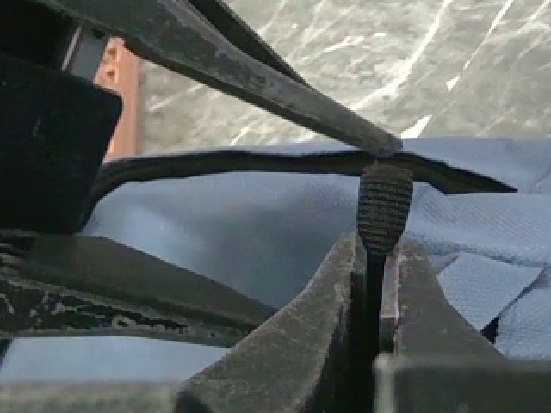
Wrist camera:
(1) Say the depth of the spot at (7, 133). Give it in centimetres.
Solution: 18.1 cm
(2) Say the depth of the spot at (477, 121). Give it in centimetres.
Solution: 38.3 cm
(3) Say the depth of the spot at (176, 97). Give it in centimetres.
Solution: 51.2 cm
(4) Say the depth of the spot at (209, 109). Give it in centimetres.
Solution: 48.9 cm
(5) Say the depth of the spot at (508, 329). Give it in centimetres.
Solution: 18.1 cm
